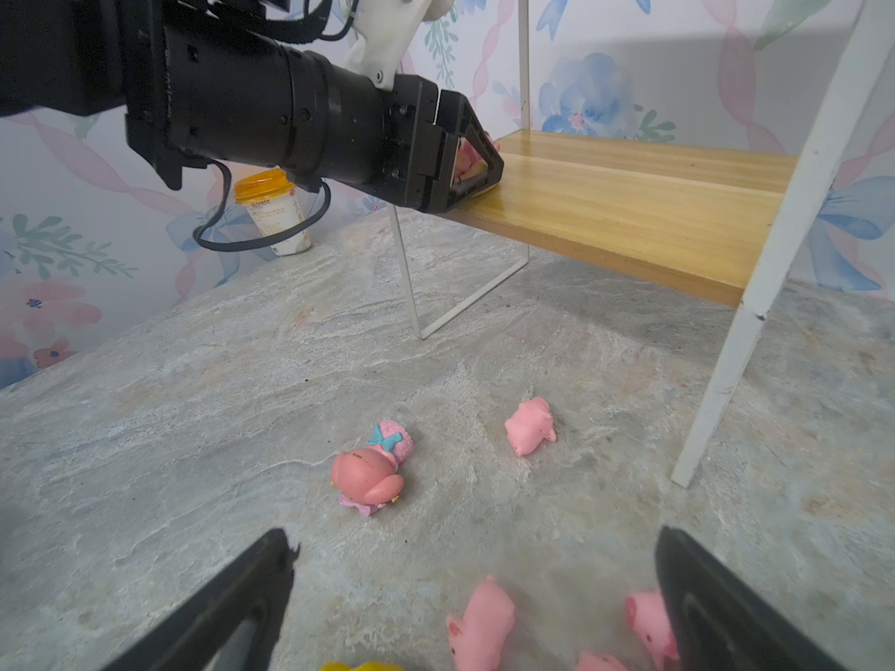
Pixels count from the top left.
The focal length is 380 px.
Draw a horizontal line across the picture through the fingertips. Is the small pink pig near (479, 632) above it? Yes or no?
no
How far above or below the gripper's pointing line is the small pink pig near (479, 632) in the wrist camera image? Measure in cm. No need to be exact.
down: 13
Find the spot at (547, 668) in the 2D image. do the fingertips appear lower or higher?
higher
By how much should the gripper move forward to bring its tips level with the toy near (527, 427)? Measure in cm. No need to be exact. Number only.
17
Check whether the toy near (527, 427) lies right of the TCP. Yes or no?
yes
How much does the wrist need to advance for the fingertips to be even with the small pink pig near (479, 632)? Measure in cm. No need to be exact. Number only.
5
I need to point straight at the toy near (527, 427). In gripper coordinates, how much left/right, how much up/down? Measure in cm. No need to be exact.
right: 4; down: 10
